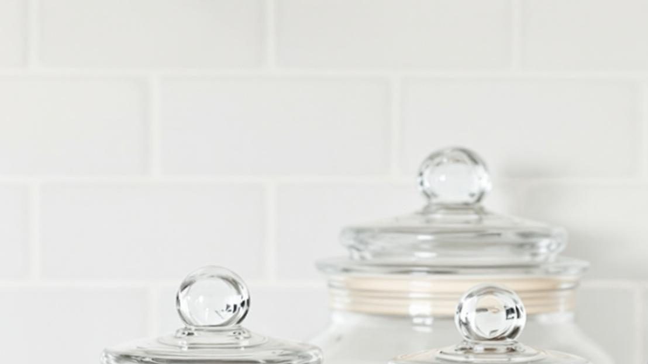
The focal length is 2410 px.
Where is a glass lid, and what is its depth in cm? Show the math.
Position in the image: (454, 229)
Opposite edges: (341, 232), (564, 232)
Span in pixels = 564 − 341 = 223 px
Physical span ≈ 12.6 cm
Distance = focal length × physical span ÷ span in pixels = 2410 × 12.6 ÷ 223 = 136.2 cm
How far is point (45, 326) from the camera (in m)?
1.449
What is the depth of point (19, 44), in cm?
144.1
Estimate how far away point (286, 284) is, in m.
1.455
